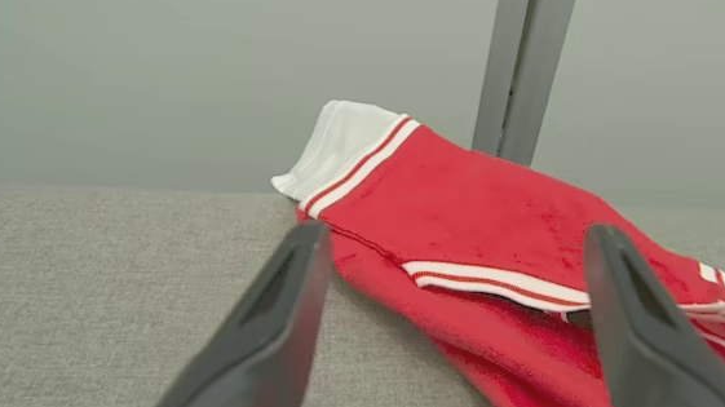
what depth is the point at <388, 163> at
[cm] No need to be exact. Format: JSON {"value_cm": 35}
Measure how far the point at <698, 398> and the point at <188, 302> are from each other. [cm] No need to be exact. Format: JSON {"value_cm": 25}
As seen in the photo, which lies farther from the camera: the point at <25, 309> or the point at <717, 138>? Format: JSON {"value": "point at <717, 138>"}
